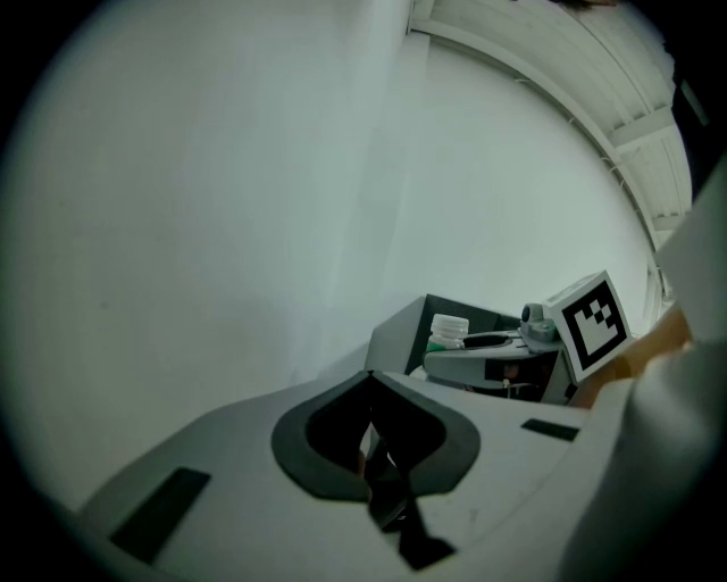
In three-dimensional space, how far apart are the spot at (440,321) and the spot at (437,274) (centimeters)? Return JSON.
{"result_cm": 47.8}
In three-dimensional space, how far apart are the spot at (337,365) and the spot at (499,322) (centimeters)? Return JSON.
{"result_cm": 48.4}
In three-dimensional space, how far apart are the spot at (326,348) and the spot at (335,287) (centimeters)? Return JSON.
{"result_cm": 20.6}
